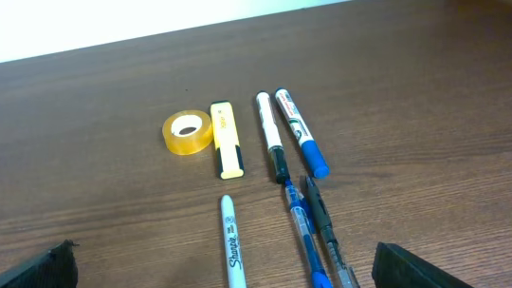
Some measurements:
The glossy tape roll seen at (187, 131) is, relative to the gripper in this image, on the left.
To get the yellow highlighter seen at (226, 139) to the position of the glossy tape roll seen at (187, 131), move it in camera terms 0.04 meters left, 0.01 meters up and 0.02 meters forward.
